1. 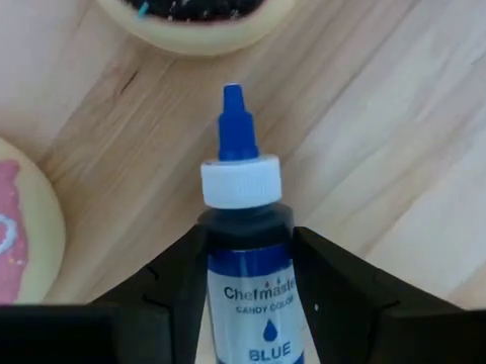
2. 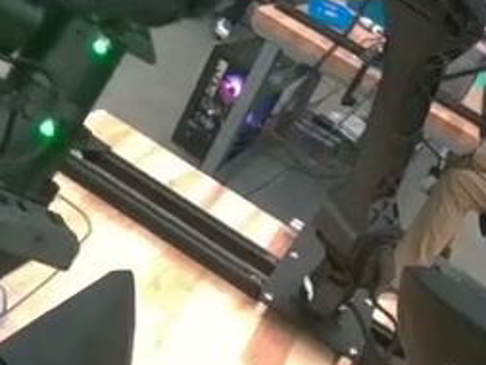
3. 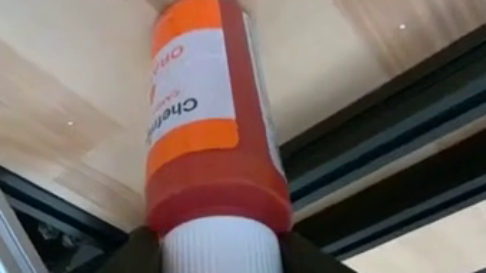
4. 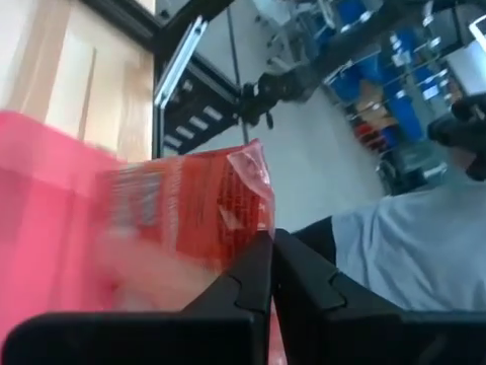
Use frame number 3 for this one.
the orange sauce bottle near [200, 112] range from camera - 0.11 metres
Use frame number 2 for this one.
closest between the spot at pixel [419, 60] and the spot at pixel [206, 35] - The spot at pixel [419, 60]
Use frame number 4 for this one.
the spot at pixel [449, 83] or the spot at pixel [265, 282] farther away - The spot at pixel [449, 83]
